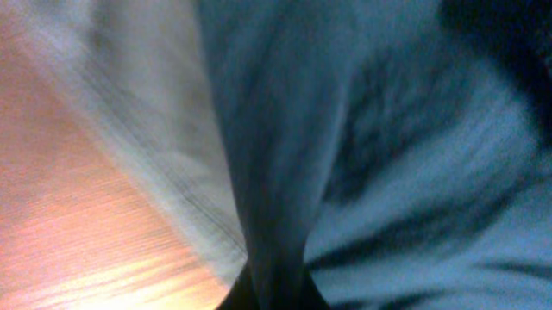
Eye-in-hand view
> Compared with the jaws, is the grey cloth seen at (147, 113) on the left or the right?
Left
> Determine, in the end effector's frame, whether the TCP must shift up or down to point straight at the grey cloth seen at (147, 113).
Up
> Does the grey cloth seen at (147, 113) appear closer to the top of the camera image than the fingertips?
Yes
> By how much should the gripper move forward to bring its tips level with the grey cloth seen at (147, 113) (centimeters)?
9.0 cm
